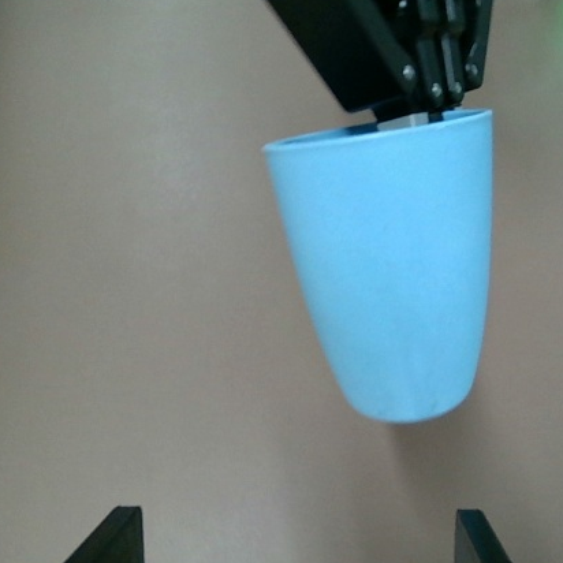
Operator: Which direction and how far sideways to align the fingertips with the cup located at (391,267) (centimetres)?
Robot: right by 3.1 centimetres
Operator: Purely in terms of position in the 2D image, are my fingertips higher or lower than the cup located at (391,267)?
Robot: lower
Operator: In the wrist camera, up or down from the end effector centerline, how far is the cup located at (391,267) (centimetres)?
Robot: up by 7.8 centimetres
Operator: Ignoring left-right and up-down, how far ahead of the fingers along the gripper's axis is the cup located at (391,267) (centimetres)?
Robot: 3.8 centimetres
